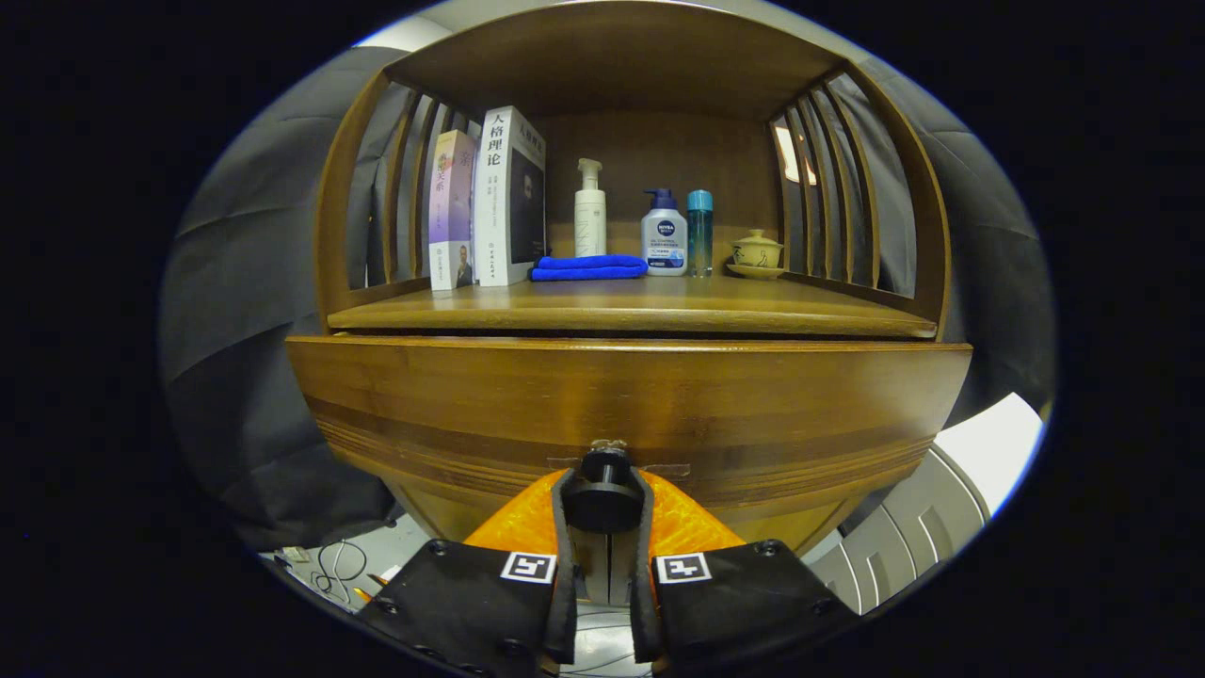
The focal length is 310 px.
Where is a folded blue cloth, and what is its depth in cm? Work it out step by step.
Pixel: (588, 267)
Endpoints: (533, 269), (647, 266)
Size in pixels = √((647 − 533)² + (269 − 266)²) = 114 px
True size ≈ 13.3 cm
Distance = focal length × true size / size in pixels = 310 × 13.3 / 114 = 36.2 cm
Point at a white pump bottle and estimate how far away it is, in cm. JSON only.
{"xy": [589, 213], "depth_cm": 36.6}
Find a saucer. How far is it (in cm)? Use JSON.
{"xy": [756, 271], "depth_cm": 38.6}
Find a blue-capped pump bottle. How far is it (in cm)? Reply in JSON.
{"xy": [664, 234], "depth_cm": 36.7}
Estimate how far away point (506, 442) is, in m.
0.16
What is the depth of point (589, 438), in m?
0.15
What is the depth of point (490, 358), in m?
0.14
